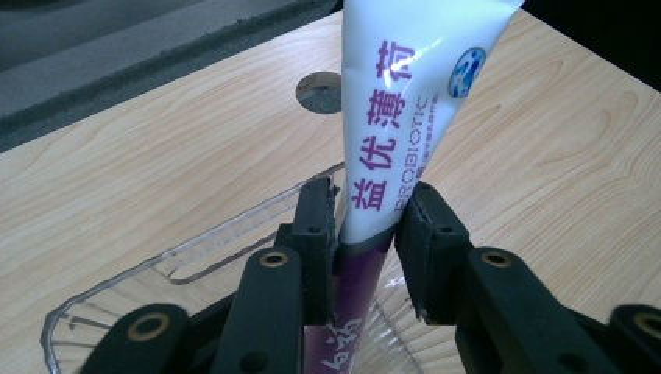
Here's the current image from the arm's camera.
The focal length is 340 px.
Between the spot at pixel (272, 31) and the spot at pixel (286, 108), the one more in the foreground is the spot at pixel (286, 108).
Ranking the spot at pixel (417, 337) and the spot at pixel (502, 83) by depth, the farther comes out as the spot at pixel (502, 83).
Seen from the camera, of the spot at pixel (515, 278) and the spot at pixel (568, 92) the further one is the spot at pixel (568, 92).
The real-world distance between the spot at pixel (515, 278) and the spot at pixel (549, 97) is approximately 29.4 centimetres.
